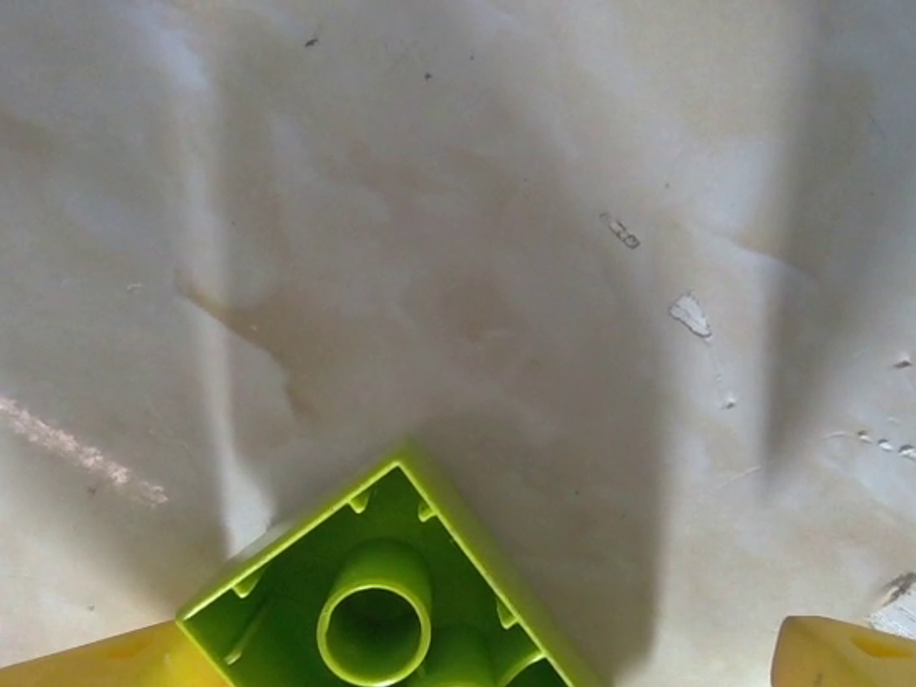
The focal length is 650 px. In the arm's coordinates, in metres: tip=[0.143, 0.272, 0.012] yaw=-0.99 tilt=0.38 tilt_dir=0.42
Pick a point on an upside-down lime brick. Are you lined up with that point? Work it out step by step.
Upside-down lime brick: at (434, 679)
Spot straight below the gripper: (504, 650)
Offset right in the picture: about -0.010 m
Offset up in the picture: about 0.003 m
Picture right, in the arm's axes = (cos(yaw), sin(yaw)) = (cos(-0.99), sin(-0.99)) = (0.549, -0.836)
Picture up, in the arm's axes = (-sin(yaw), cos(yaw)) = (0.836, 0.549)
Move = offset right * picture right + offset up * picture up = -0.010 * (0.549, -0.836) + 0.003 * (0.836, 0.549) = (-0.003, 0.010) m
Goal = tip + move = (0.143, 0.272) + (-0.003, 0.010) = (0.140, 0.282) m
Length of the move = sqrt((-0.003)^2 + 0.010^2) = 0.010 m
Lined up (within 0.02 m)? 0.010 < 0.02, so yes
